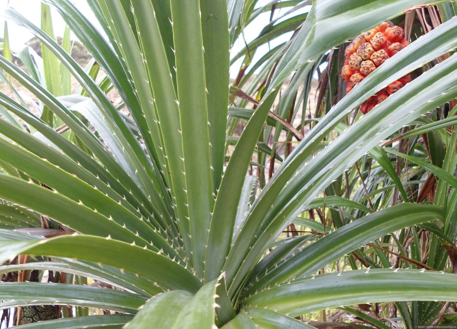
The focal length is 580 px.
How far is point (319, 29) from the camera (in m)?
0.75
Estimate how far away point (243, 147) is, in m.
0.90
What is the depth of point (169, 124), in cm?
100.6
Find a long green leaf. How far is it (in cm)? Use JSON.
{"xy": [347, 241], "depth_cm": 104.8}
